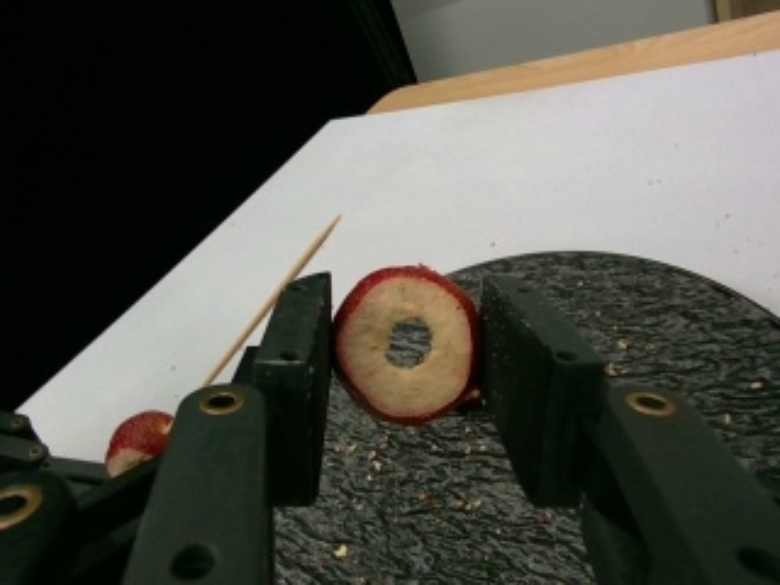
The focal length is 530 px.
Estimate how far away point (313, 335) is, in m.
0.083
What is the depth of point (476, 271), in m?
0.248
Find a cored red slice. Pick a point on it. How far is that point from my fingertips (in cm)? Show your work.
Where the fingertips would meet: at (406, 322), depth ≈ 11.2 cm
Cored red slice: at (386, 376), depth ≈ 10.3 cm
Forward = object depth - fingertip depth = 10.3 - 11.2 = -0.9 cm
Right of the fingertips ≈ -0.5 cm
Down from the fingertips ≈ 1.0 cm
Straight-line distance = √(forward² + right² + down²) = √((-0.9)² + (-0.5)² + 1.0²) = 1.4 cm
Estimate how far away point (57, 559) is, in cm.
5.3
